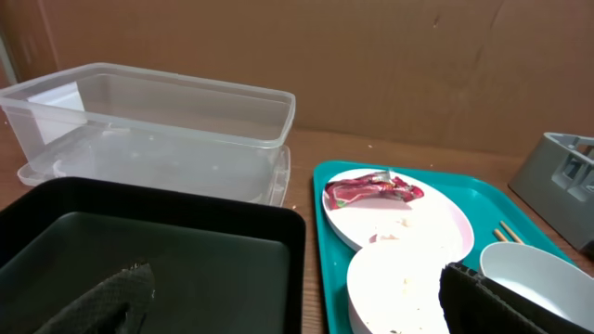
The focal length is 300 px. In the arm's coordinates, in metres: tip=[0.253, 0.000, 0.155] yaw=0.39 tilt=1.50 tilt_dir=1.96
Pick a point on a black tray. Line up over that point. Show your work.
Black tray: at (167, 250)
Where the gripper would land: below the picture
Offset right in the picture ~ -0.106 m
Offset up in the picture ~ 0.150 m
Picture right, in the arm's axes = (cos(yaw), sin(yaw)) = (cos(0.39), sin(0.39)) = (0.925, 0.380)
Picture up, in the arm's axes = (-sin(yaw), cos(yaw)) = (-0.380, 0.925)
Move = offset right * picture right + offset up * picture up = -0.106 * (0.925, 0.380) + 0.150 * (-0.380, 0.925) = (-0.155, 0.098) m
Goal = tip + move = (0.253, 0.000) + (-0.155, 0.098) = (0.098, 0.098) m
Length of the move = sqrt((-0.155)**2 + 0.098**2) = 0.183 m
Already lined up (within 0.02 m)? 0.183 >= 0.02, so no
